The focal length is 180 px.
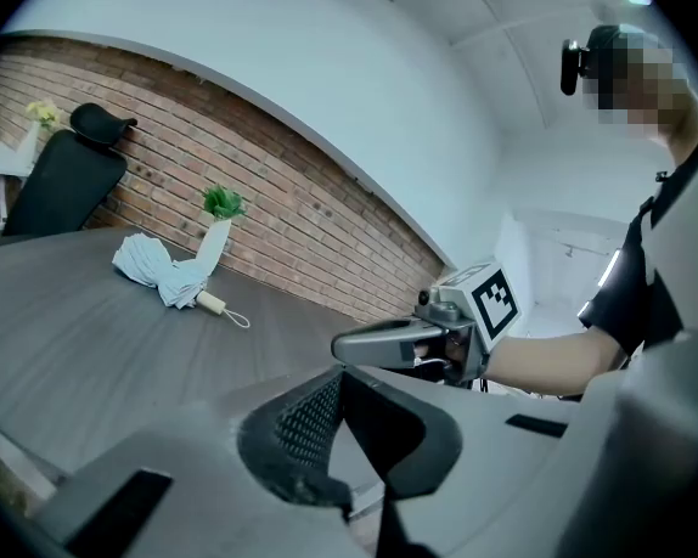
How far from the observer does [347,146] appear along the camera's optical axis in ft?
2.283

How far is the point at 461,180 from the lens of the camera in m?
1.104

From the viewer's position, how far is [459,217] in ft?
3.879

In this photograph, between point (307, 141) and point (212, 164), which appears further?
point (307, 141)

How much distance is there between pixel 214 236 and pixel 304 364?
48.5 cm

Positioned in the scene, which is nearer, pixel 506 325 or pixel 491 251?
pixel 506 325

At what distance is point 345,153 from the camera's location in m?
0.703

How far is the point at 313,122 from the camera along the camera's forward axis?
601mm

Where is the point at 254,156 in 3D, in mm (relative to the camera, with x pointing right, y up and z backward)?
(-403, 530, -649)

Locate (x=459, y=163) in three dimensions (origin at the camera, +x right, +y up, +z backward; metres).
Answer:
(0.774, 0.810, -1.055)

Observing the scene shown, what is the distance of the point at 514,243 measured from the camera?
54.29 inches

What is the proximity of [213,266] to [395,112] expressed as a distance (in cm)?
110.5

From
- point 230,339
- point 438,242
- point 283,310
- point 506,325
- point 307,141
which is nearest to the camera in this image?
point 506,325

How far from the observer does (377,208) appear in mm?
1008

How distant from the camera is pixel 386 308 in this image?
1.268m

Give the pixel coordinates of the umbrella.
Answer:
(156, 270)

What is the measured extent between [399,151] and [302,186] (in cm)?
53.1

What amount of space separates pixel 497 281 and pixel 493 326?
4.3 centimetres
